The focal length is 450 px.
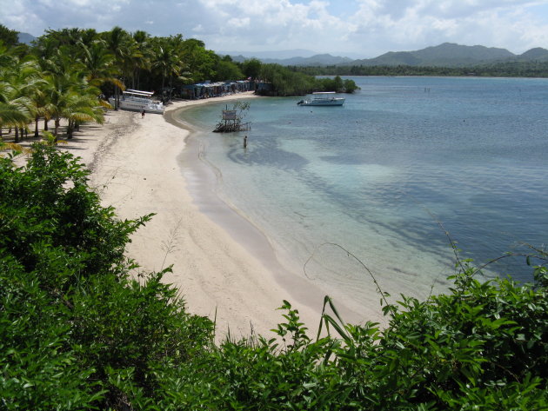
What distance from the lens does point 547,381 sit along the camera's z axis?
336 centimetres

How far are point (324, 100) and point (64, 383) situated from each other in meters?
77.8

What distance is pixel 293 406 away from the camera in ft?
10.7

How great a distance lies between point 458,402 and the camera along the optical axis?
2973mm

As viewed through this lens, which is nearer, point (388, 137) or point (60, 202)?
point (60, 202)

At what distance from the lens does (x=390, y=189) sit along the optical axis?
24156mm

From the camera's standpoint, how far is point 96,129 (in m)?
36.3

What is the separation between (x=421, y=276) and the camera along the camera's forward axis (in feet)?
45.6

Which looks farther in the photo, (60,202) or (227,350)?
(60,202)

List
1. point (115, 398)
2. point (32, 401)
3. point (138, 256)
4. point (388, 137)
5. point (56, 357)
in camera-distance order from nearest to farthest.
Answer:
point (32, 401) < point (56, 357) < point (115, 398) < point (138, 256) < point (388, 137)

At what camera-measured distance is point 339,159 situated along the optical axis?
32.8 m

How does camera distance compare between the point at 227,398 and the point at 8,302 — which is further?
the point at 8,302

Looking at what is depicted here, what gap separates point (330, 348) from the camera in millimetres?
3611

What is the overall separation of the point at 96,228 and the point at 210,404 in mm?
5123

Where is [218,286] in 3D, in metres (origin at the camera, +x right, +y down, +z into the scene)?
(-1.55, 2.28, 12.69)

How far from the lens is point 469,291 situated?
4293 mm

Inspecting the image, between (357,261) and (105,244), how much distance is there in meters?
9.08

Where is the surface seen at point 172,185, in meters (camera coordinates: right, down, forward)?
(-5.17, -1.02, 23.02)

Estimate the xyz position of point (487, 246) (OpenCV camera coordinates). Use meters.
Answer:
(7.82, 1.50, 16.50)

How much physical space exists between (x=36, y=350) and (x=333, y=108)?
76056mm

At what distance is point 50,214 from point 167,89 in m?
67.2

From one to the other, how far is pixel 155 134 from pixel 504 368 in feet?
124

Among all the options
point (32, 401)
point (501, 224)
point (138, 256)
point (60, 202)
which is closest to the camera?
point (32, 401)
